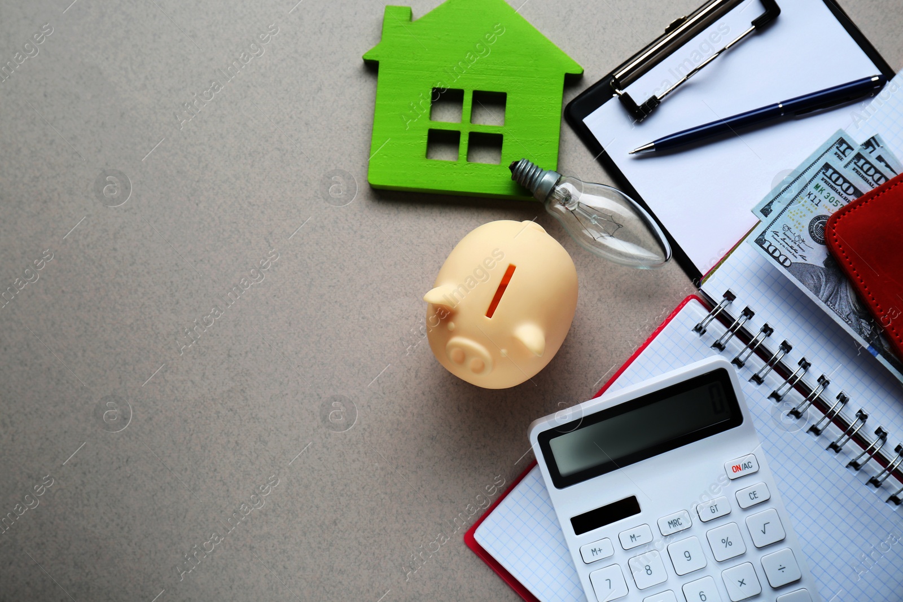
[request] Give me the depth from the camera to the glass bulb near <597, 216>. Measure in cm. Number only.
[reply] 34.6
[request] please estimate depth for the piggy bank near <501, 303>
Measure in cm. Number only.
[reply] 28.2
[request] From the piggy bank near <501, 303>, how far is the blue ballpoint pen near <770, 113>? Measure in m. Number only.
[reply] 0.197
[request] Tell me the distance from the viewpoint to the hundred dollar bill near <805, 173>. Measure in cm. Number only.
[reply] 33.9
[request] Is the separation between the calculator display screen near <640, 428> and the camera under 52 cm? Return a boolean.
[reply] True
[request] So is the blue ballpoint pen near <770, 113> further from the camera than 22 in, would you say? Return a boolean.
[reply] False
